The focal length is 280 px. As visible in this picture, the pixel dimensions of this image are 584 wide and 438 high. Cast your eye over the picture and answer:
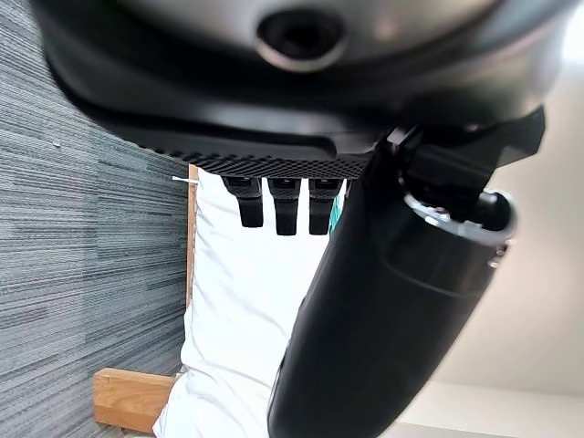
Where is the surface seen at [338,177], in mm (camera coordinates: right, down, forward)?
(11, -18, 94)

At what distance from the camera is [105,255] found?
32.42 inches

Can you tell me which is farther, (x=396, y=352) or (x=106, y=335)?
(x=106, y=335)

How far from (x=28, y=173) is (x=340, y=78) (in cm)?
85.7

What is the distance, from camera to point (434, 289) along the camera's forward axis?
6.2 cm

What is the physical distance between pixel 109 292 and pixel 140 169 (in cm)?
40.5

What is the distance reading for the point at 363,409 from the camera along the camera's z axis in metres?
0.082

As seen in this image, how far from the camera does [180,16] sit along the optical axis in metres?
0.039

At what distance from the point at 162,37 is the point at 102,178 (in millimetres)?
950

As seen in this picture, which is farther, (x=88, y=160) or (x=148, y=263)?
(x=148, y=263)

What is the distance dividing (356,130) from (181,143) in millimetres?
39

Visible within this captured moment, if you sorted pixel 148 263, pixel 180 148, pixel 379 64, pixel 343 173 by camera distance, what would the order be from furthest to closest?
pixel 148 263 → pixel 343 173 → pixel 180 148 → pixel 379 64

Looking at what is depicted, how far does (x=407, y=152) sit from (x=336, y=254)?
3.0cm

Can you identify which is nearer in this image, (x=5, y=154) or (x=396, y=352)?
(x=396, y=352)

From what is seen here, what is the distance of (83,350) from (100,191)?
1.489 feet

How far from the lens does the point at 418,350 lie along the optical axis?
6.9 cm

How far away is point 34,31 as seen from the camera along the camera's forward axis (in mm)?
598

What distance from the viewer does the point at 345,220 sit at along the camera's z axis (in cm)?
7.2

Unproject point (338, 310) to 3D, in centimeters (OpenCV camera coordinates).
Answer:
(0.9, 2.1, 7.2)

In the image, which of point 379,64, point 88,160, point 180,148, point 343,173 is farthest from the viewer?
point 88,160

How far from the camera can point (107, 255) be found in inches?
32.71

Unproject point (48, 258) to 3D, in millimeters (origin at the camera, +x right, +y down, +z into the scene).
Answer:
(-627, 71, 674)

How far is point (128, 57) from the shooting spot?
43 millimetres
